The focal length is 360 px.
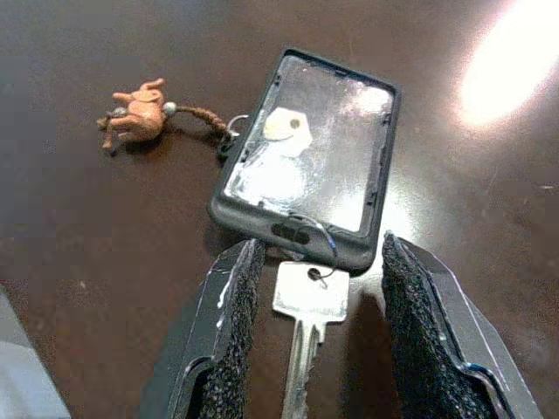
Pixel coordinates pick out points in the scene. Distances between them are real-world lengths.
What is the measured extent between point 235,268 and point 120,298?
57 millimetres

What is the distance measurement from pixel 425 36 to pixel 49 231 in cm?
21.4

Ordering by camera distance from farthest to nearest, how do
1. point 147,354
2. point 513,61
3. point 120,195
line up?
1. point 513,61
2. point 120,195
3. point 147,354

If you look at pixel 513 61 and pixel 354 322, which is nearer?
pixel 354 322

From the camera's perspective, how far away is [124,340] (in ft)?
0.373

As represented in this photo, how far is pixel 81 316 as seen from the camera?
11.9 cm

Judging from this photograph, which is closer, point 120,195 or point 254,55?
point 120,195

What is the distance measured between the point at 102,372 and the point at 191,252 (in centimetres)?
4.6

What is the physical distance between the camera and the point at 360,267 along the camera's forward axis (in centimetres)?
12.5

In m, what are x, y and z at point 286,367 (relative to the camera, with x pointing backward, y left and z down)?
(-0.109, -0.001, 0.049)

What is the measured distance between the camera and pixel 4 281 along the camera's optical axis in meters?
0.126

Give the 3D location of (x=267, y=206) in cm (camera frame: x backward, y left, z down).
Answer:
(-13.2, 0.5, 0.0)

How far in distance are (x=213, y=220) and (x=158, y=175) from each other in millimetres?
39

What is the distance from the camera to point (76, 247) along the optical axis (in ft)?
0.434

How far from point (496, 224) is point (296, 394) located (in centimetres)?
9.6

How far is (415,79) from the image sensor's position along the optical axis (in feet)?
0.594

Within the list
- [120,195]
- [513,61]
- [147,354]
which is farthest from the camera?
[513,61]

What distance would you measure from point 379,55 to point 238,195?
0.121m

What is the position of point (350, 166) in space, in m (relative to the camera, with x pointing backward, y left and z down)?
(-0.147, -0.028, -0.017)

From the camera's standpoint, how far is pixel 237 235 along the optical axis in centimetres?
13.4

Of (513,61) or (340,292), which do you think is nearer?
(340,292)

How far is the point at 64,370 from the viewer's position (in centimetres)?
11.1

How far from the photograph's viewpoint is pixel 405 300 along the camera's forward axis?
84 mm
